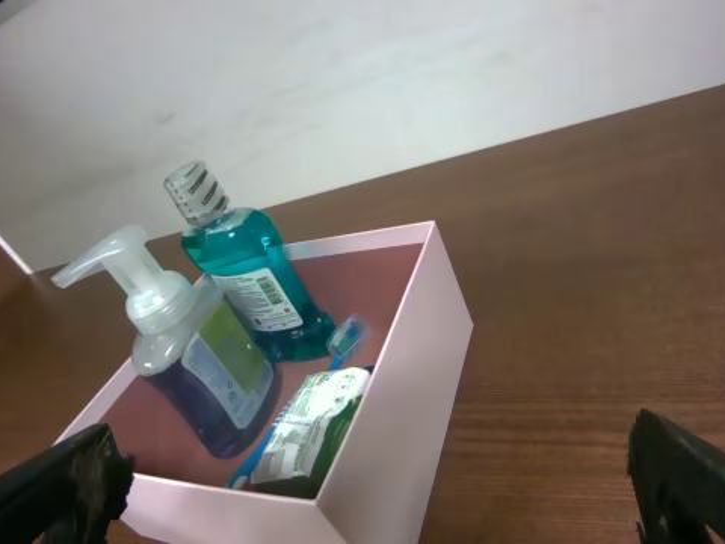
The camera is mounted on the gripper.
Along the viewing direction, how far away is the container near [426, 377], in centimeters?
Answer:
27.5 cm
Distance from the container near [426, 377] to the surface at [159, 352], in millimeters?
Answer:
163 mm
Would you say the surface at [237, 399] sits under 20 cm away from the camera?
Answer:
no
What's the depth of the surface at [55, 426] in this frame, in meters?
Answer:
0.471 m
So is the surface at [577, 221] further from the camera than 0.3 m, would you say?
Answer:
yes
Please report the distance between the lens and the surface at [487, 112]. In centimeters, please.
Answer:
57.9 cm
